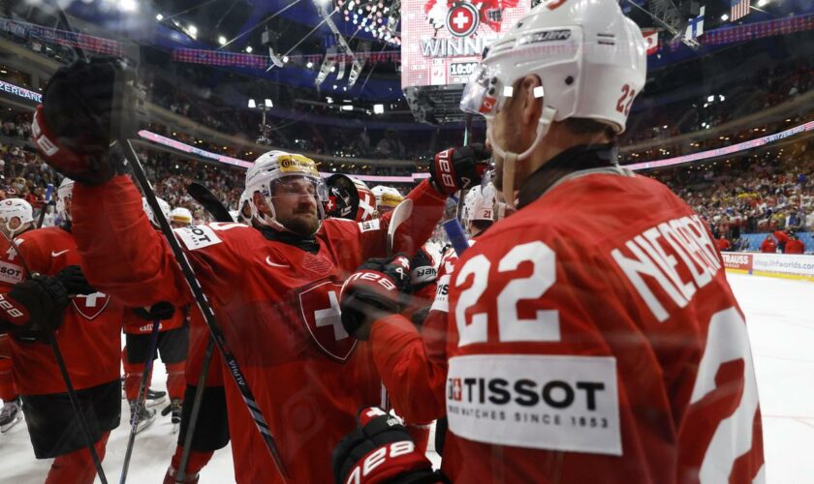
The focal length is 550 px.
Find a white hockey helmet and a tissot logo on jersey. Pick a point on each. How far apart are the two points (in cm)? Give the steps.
White hockey helmet: pixel (277, 173), depth ≈ 177.7 cm
Tissot logo on jersey: pixel (536, 401), depth ≈ 69.4 cm
Difference across the image ≈ 72.5 cm
Depth difference = 177.7 - 69.4 = 108.3 cm
Straight-line distance = sqrt(difference across the image^2 + depth difference^2) = sqrt(72.5^2 + 108.3^2) = 130.3 cm
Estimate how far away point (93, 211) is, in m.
1.099
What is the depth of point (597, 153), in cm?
92.1
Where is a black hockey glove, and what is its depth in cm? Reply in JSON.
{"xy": [86, 118], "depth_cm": 103.3}
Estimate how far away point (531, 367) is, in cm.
69.2
